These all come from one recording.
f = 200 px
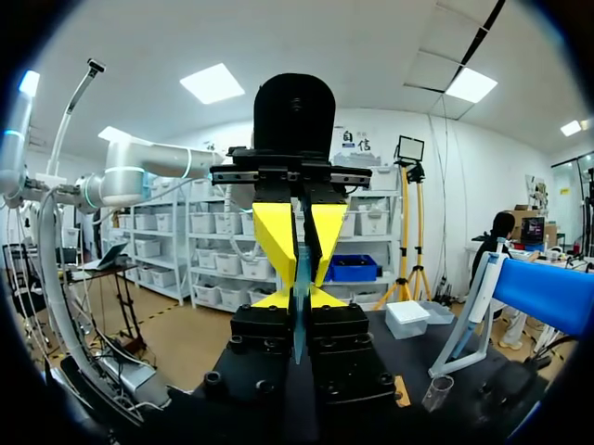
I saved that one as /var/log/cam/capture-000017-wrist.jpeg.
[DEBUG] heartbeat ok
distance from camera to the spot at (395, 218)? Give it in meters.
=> 2.07 metres.
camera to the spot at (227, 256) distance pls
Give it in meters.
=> 1.87 metres.
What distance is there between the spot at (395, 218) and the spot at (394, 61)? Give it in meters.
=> 1.73 metres.
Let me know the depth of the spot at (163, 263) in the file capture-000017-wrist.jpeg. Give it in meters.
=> 2.15 metres.
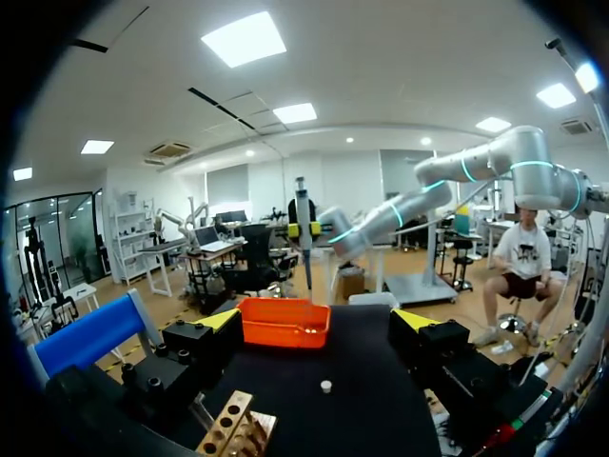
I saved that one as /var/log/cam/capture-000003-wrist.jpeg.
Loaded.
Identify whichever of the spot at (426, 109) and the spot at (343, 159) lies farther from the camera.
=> The spot at (343, 159).
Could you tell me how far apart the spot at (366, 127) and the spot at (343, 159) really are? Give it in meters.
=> 1.69 metres.
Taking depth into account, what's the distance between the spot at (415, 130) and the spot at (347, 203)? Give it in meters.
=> 2.51 metres.
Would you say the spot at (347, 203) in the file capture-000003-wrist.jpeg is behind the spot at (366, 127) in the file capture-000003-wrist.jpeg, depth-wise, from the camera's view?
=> Yes.
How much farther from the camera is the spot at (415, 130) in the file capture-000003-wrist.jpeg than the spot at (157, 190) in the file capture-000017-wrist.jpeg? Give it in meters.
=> 0.96 metres.
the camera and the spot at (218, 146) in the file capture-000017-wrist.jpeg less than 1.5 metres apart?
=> No.
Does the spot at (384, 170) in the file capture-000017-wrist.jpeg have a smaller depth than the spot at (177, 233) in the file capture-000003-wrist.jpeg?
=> Yes.
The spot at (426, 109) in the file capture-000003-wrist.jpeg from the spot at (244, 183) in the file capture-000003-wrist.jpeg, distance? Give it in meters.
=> 4.86 metres.
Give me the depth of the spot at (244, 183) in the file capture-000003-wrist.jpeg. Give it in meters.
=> 5.36 metres.
